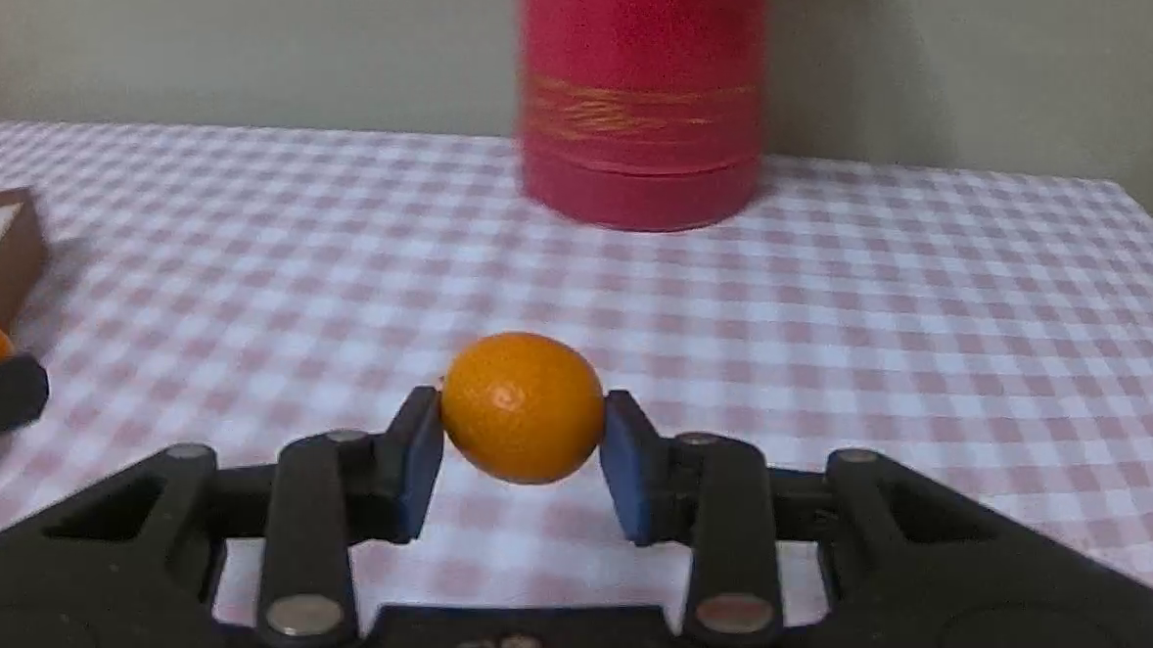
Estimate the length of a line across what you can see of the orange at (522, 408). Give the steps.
True size ≈ 2.9 cm
Opposite edges: (522, 333), (522, 483)
Apparent size = 483 - 333 = 150 px
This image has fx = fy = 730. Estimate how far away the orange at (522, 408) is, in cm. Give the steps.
Distance = focal length * true size / apparent size = 730 * 2.9 / 150 = 14.1 cm
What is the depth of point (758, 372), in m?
0.293
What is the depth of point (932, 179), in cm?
45.5
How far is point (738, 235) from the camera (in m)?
0.395
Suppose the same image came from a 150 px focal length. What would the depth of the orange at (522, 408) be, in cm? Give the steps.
Distance = focal length * true size / apparent size = 150 * 2.9 / 150 = 2.9 cm
